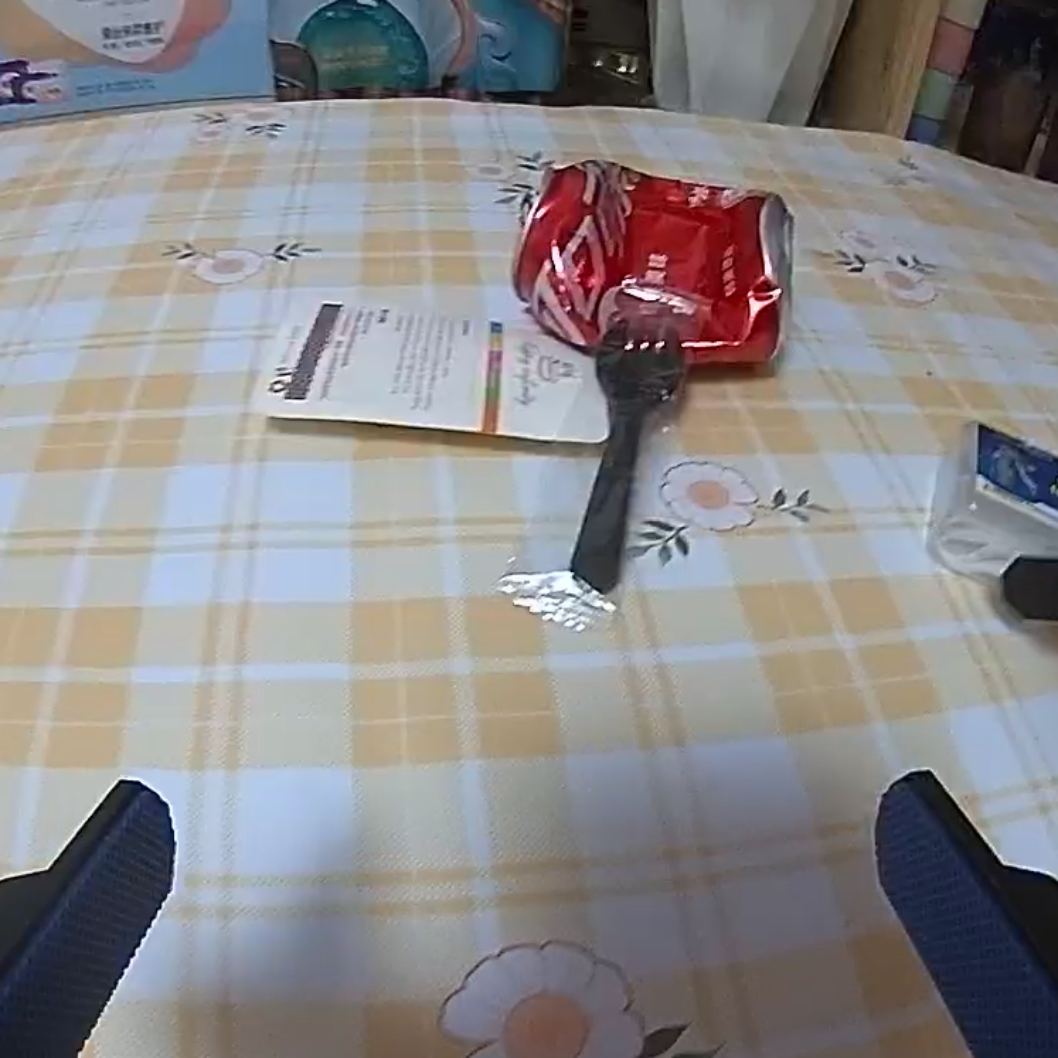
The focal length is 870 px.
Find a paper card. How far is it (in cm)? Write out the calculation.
Position in the image: (363, 360)
Opposite edges: (278, 353), (597, 381)
Apparent size = √((597 − 278)² + (381 − 353)²) = 320 px
Physical size ≈ 10.6 cm
Distance from the camera = focal length × physical size / apparent size = 870 × 10.6 / 320 = 28.8 cm
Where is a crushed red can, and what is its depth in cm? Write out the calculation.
Position in the image: (613, 245)
Opposite edges: (520, 243), (789, 284)
Apparent size = √((789 − 520)² + (284 − 243)²) = 272 px
Physical size ≈ 9.5 cm
Distance from the camera = focal length × physical size / apparent size = 870 × 9.5 / 272 = 30.4 cm
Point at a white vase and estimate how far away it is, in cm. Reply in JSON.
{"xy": [748, 21], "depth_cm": 51.6}
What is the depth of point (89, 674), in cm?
20.2
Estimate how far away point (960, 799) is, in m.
0.198
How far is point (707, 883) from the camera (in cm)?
18.1
